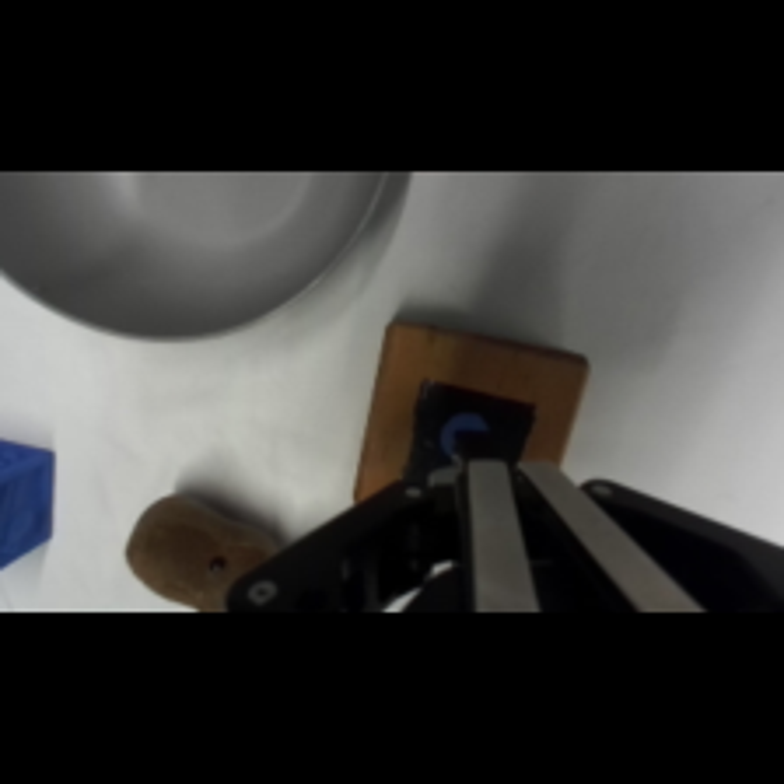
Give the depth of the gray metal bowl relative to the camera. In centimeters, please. 19.7 centimetres or so.
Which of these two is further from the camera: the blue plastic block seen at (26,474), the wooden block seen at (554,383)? The farther one is the blue plastic block.
